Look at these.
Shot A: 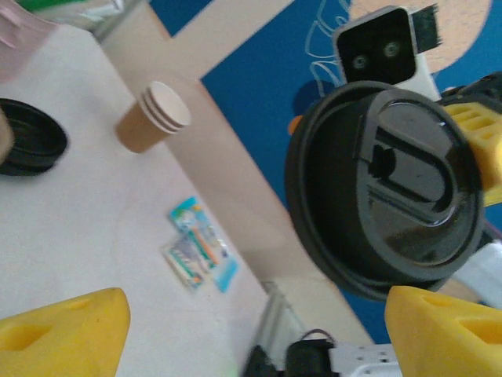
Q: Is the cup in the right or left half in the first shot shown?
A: left
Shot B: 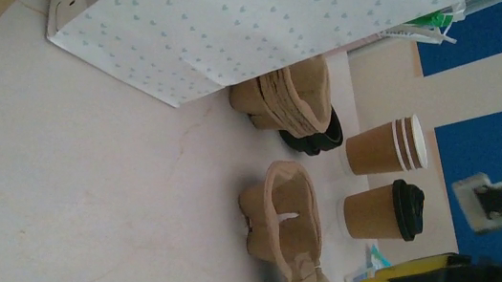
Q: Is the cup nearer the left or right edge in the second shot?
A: right
